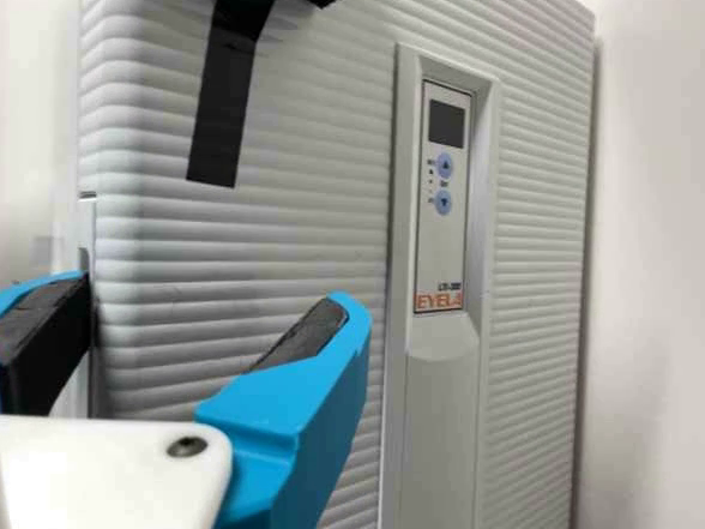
Question: Which is closer to the camera if you compare pixel [477, 173] and pixel [72, 136]?
Answer: Pixel [72, 136]

Question: Which lies at a shorter distance from the camera: pixel [149, 209] or pixel [481, 67]?
Answer: Pixel [149, 209]

Question: I want to know how far pixel [415, 148] is from the camera.
Answer: Approximately 0.258 m

Question: depth of pixel [468, 490]
Answer: Approximately 0.293 m

Question: Can you tell how far pixel [175, 94] is from the camera?
Answer: Approximately 0.185 m

